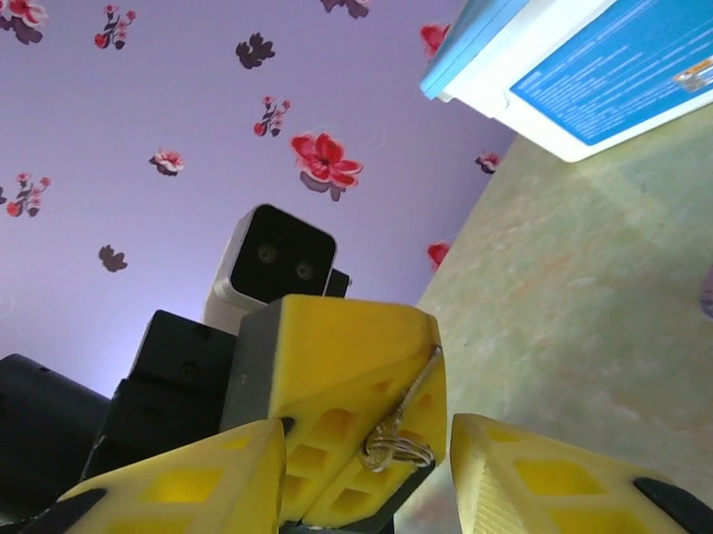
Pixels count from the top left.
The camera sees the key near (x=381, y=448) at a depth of 0.102 m.
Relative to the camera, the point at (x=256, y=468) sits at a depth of 0.072 m.
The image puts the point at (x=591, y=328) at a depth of 0.314 m.
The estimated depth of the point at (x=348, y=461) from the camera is 0.106 m.
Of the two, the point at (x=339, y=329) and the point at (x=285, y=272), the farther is the point at (x=285, y=272).
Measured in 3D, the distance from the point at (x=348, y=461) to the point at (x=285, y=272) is 0.093 m.
